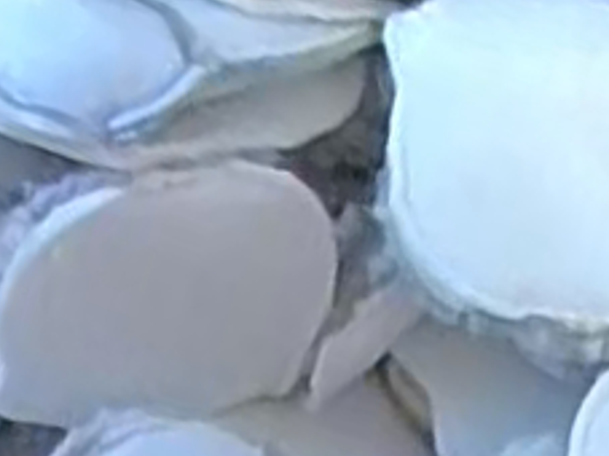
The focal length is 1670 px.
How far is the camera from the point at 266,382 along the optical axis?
763 mm

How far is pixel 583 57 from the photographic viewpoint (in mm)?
722

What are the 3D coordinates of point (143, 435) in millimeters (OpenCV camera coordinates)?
(-66, 86, 702)

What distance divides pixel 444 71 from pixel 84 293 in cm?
17.6

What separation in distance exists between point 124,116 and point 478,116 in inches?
5.79

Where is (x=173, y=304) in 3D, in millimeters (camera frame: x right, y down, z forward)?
(-55, 33, 723)

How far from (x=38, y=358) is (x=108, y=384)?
3.7 cm

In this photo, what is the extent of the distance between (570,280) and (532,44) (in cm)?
10.4

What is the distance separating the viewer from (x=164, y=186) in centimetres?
68.8

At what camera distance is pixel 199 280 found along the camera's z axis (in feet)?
2.360

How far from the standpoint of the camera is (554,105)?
715 mm

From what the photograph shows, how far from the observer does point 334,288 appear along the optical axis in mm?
743

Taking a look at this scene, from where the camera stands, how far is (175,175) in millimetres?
688

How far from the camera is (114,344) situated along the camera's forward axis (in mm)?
728

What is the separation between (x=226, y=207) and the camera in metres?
0.702

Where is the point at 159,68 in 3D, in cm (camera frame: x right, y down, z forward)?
(-5.7, -6.4, 68.5)

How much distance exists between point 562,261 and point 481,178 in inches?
1.94

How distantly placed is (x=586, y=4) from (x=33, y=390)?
29.3 cm
